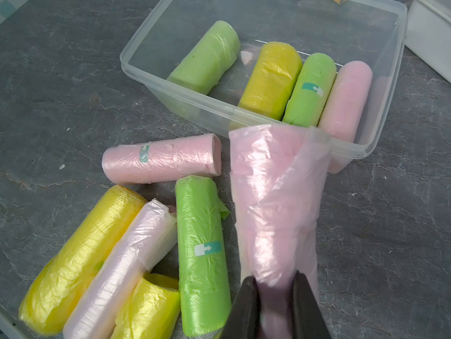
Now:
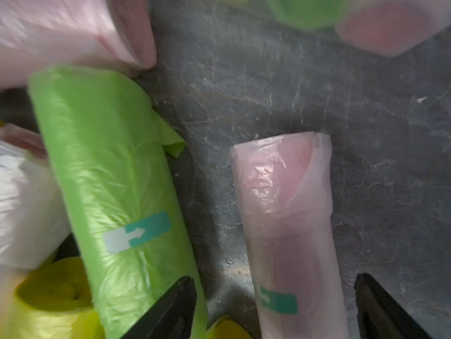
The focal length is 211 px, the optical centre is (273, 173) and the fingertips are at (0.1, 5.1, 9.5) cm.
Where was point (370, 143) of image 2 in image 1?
[328, 216]
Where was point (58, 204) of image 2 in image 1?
[169, 235]
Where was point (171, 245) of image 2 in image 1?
[221, 259]
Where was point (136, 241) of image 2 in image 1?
[207, 251]
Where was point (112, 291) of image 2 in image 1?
[192, 275]
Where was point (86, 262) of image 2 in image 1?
[181, 260]
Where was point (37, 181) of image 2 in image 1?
[166, 223]
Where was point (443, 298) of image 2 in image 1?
[384, 321]
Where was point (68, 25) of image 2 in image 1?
[196, 160]
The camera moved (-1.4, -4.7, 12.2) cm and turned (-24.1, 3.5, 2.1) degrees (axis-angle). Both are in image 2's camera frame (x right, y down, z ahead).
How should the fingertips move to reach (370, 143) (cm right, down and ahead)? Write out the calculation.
In image 1: (328, 216)
Lens distortion: small
With the camera's turn undone = (328, 216) rotated by (24.1, -3.5, -2.1) degrees = (314, 124)
Parallax in x = 314 − 370 = -56 px
Pixels from centre = 314 − 273 = 41 px
Depth = (focal length × move right − pixels from centre × move ahead) / parallax = (211 × (-1.4) − 41 × 12.2) / (-56) = (-295.4 − 500.2) / (-56) = -795.6 / (-56) = 14.2 cm
Right of the camera ≈ 6.6 cm
Down from the camera ≈ -1.8 cm
Offset = (right, down, depth) − fingertips = (6.6, -1.8, 14.2) − (0.1, 5.1, 9.5) = (6.5, -6.9, 4.7) cm
Between the fingers? no
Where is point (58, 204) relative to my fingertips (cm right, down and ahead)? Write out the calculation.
In image 1: (169, 235)
Lens distortion: small
With the camera's turn undone = (169, 235) rotated by (24.1, -3.5, -2.1) degrees = (157, 149)
Parallax in x = 157 − 58 = 99 px
Pixels from centre = 157 − 273 = -116 px
Depth = (focal length × move right − pixels from centre × move ahead) / parallax = (211 × (-1.4) − (-116) × 12.2) / 99 = (-295.4 − (-1415.2)) / 99 = 1119.8 / 99 = 11.3 cm
Right of the camera = (x − centre x) × depth / focal length = (58 − 273) × 11.3 / 211 = -11.5 cm
Down from the camera = (y − centre y) × depth / focal length = (204 − 173) × 11.3 / 211 = 1.7 cm
Offset = (right, down, depth) − fingertips = (-11.5, 1.7, 11.3) − (0.1, 5.1, 9.5) = (-11.6, -3.4, 1.8) cm
Between the fingers? no
